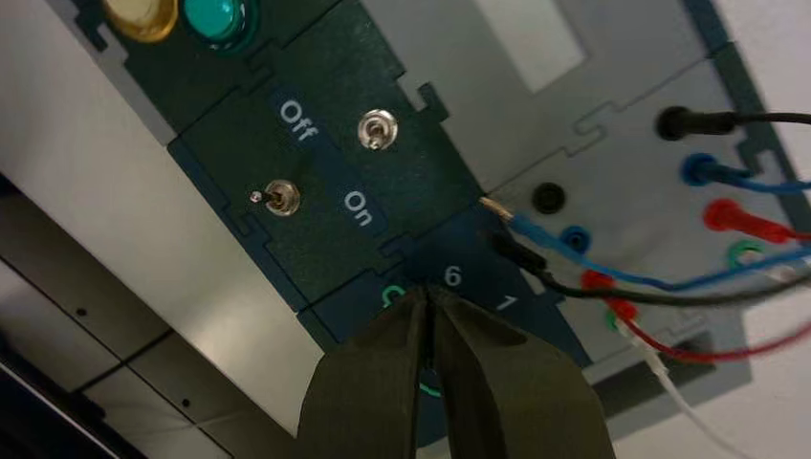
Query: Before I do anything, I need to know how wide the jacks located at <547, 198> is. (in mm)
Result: Close to 14 mm.
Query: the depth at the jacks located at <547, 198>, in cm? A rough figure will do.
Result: That's 17 cm.
